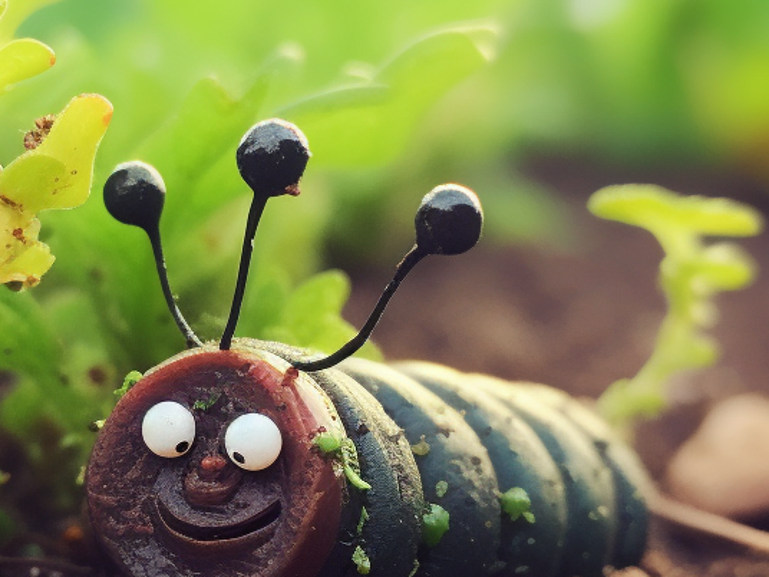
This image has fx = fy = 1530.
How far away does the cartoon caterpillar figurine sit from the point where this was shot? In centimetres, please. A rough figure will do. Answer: 15
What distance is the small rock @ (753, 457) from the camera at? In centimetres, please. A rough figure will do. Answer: 23
